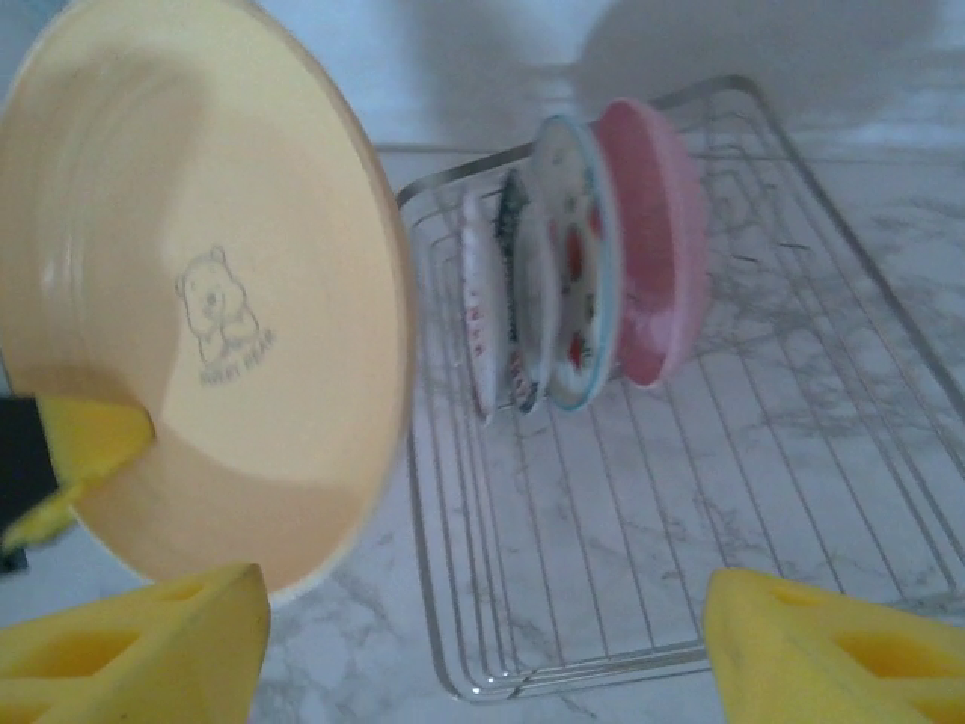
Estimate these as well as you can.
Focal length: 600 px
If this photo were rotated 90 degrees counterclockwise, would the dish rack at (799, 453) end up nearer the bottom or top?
top

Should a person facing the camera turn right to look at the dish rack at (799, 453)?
no

